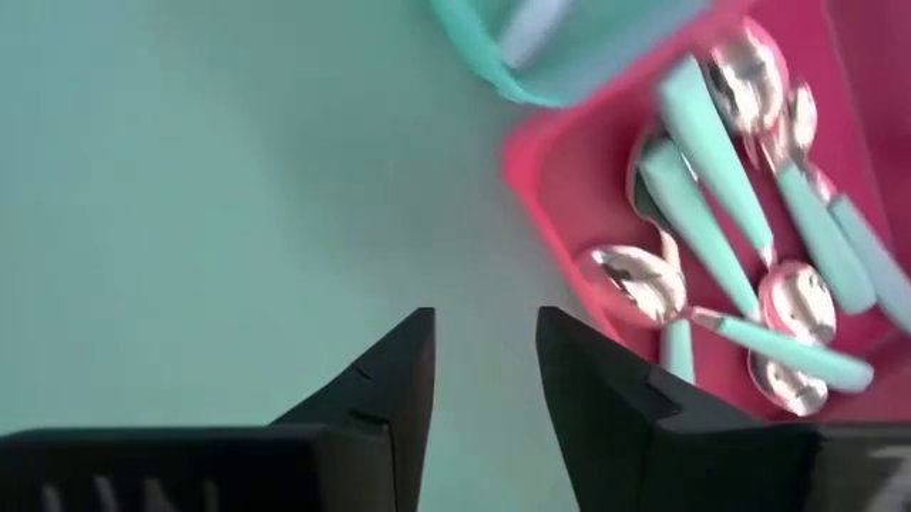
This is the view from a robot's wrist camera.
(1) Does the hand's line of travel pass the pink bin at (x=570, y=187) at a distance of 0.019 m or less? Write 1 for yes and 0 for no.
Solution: 0
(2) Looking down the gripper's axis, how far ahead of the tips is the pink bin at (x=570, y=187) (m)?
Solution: 0.124 m.
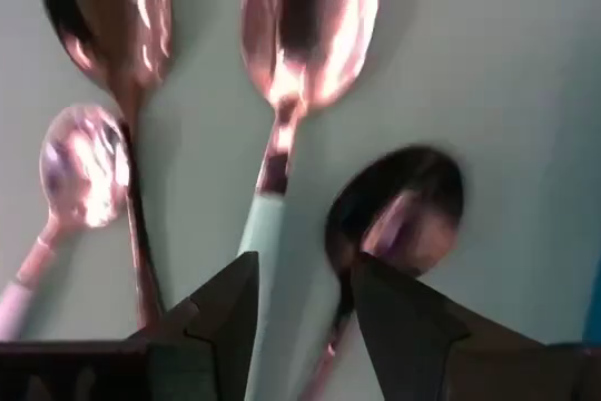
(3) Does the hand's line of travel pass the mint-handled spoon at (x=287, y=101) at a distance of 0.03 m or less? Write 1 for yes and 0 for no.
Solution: 0
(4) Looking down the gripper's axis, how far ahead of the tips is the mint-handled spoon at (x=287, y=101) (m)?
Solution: 0.025 m.
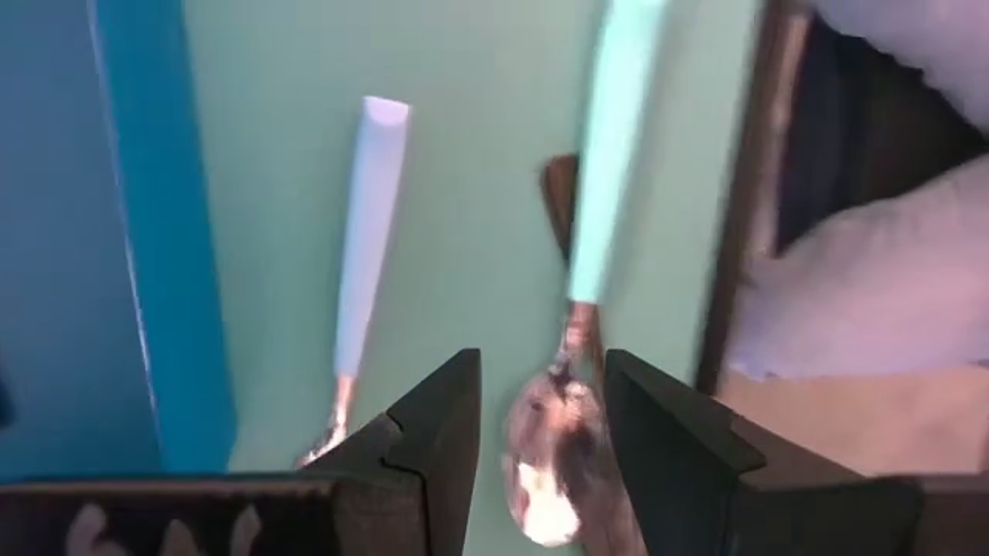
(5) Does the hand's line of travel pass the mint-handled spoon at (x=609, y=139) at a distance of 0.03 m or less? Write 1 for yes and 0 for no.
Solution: 0
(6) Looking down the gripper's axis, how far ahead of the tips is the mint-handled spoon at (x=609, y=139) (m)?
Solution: 0.082 m.
